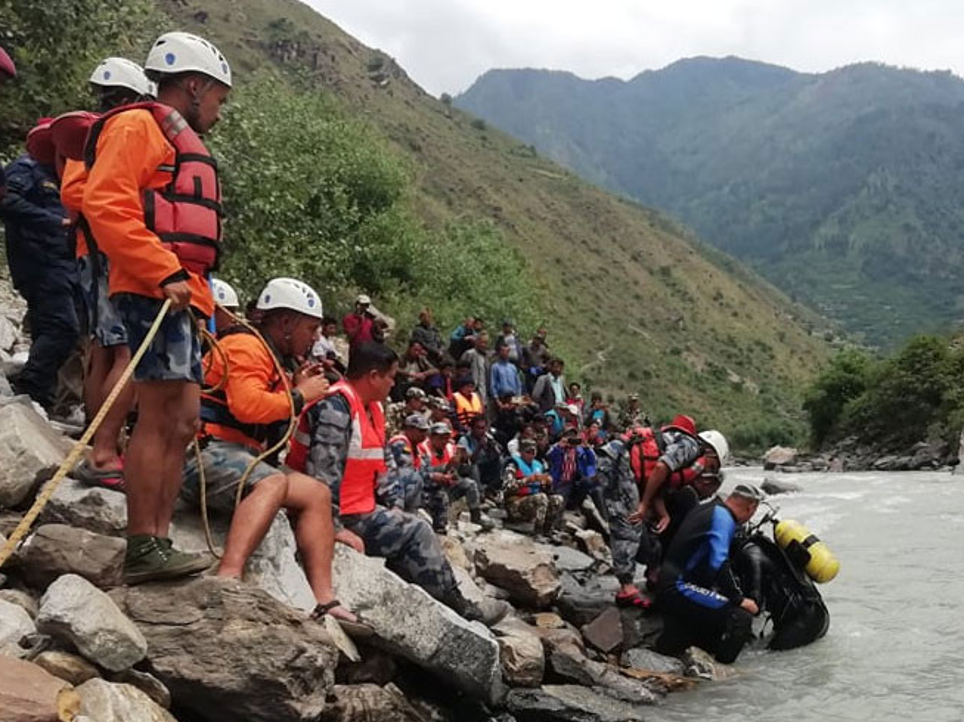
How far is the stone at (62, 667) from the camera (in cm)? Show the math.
Endpoints: (40, 652), (91, 679)
Real size ≈ 25.8 cm
Size in pixels = √((91 − 40)² + (679 − 652)²) = 58 px
Focal length ≈ 880 px
Distance = focal length × real size ÷ size in pixels = 880 × 25.8 ÷ 58 = 391.4 cm
